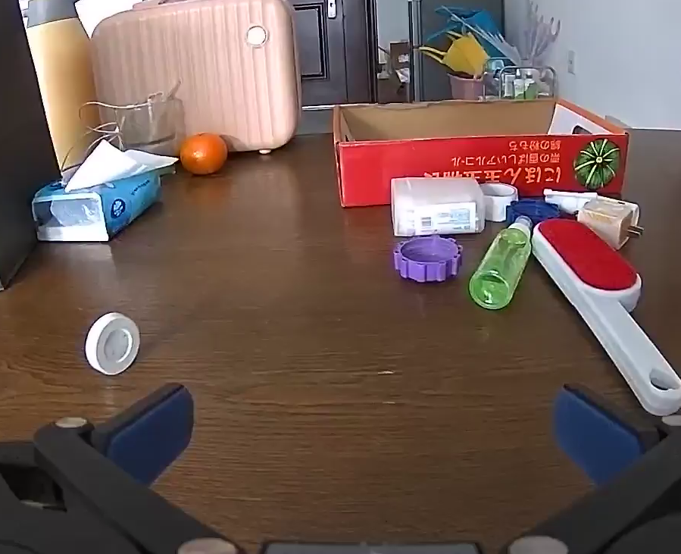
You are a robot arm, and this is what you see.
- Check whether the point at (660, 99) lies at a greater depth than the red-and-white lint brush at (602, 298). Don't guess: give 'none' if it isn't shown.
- yes
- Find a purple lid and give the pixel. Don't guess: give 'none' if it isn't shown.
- (428, 258)
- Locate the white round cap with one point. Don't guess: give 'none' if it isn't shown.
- (111, 343)
